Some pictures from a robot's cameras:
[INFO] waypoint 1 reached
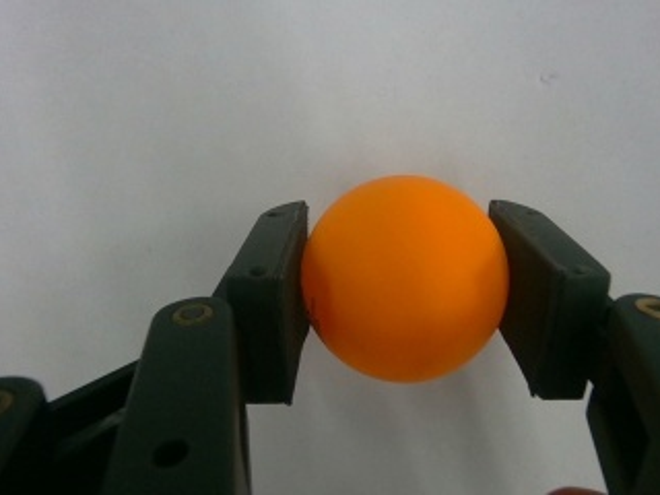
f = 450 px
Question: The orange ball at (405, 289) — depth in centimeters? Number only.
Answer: 7.6

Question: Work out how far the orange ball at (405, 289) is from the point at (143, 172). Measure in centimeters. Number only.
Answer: 8.3

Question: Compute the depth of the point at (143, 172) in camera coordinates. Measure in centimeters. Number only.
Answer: 12.3

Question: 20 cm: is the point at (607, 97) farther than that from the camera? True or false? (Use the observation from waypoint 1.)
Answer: false

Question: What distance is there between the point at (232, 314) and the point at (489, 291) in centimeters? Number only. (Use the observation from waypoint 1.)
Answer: 4.5

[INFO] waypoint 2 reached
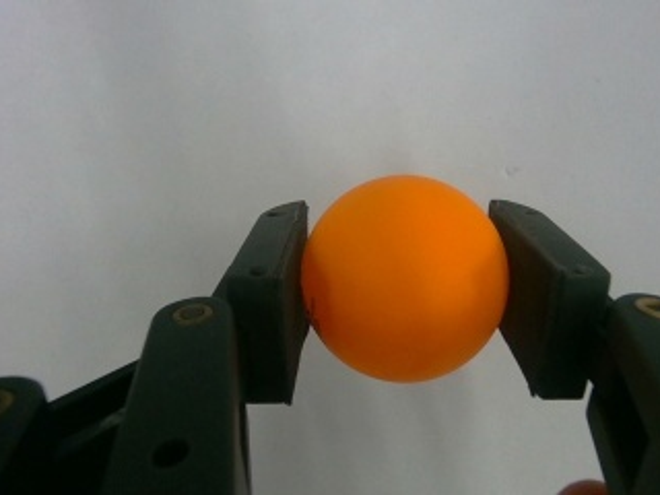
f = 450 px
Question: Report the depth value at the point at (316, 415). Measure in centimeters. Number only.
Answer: 14.9

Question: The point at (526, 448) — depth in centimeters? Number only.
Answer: 14.5

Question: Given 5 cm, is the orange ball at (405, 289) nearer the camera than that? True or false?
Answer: false

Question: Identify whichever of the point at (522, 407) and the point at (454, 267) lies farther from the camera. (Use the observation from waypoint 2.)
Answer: point at (522, 407)

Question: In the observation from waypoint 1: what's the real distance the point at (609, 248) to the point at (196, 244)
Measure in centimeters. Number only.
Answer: 11.1

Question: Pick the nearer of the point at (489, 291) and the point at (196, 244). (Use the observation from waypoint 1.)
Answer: point at (489, 291)

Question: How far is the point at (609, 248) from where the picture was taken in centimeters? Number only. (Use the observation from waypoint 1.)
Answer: 11.5

